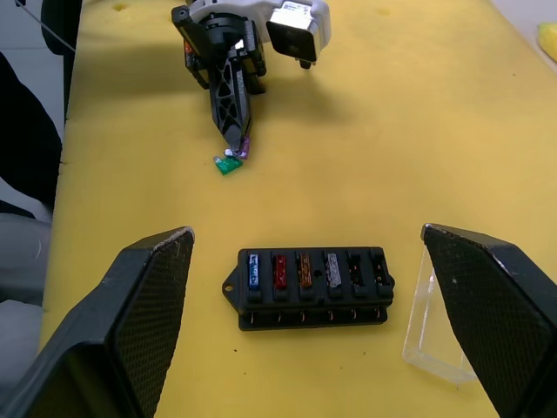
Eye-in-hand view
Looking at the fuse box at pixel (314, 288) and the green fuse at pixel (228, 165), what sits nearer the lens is the fuse box.
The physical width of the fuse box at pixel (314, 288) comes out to 4.3 cm.
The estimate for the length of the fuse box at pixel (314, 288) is 9.9 cm.
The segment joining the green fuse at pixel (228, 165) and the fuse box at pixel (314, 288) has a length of 11.3 cm.
